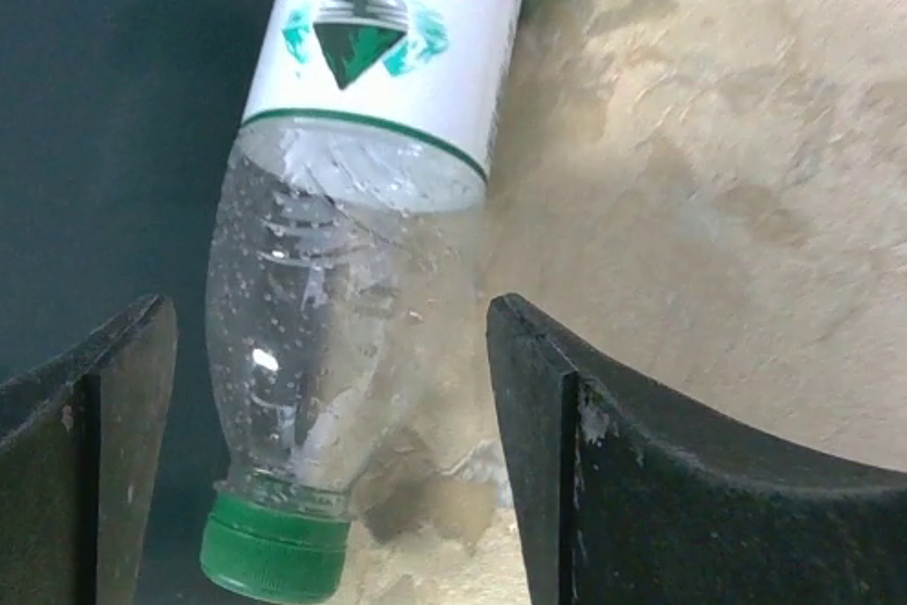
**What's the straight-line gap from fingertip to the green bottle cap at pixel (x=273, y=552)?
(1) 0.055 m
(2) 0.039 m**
1

